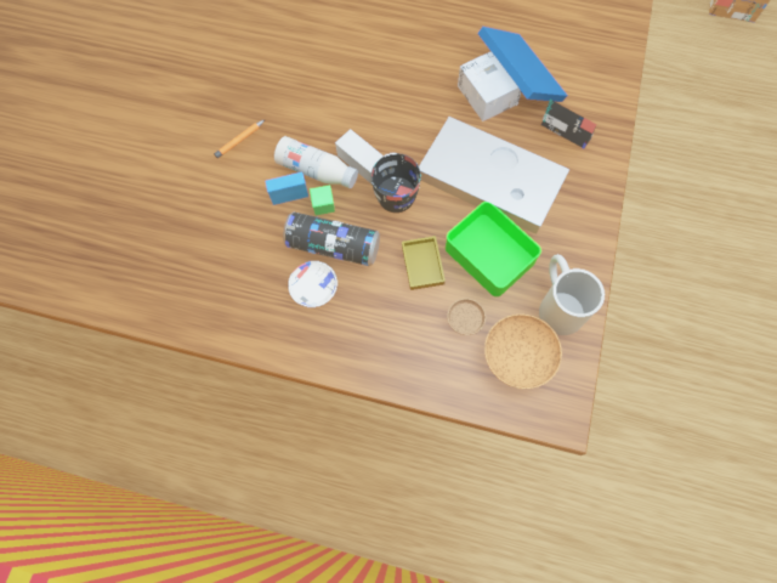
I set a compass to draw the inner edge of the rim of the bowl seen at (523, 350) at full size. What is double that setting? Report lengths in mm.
Approx. 100 millimetres.
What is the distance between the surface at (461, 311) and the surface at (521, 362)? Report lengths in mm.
Approx. 109 millimetres.
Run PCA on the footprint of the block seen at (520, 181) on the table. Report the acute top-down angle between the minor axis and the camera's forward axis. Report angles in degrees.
Approx. 29 deg.
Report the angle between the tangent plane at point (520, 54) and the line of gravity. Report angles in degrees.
Approx. 53 deg.
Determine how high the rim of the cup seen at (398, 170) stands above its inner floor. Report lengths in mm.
Approx. 57 millimetres.
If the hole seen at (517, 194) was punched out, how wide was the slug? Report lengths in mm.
Approx. 20 millimetres.
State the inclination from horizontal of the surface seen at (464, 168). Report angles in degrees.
Approx. 0 deg.
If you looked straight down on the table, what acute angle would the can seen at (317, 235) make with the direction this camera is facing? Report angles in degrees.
Approx. 72 deg.
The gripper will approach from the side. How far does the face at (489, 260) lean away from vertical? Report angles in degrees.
Approx. 90 deg.
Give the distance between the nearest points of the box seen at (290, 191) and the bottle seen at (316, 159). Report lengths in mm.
Approx. 9 millimetres.
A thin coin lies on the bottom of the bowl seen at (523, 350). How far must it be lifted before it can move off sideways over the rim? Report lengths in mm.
Approx. 29 millimetres.
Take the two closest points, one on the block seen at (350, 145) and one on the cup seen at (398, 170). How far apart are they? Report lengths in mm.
Approx. 8 millimetres.
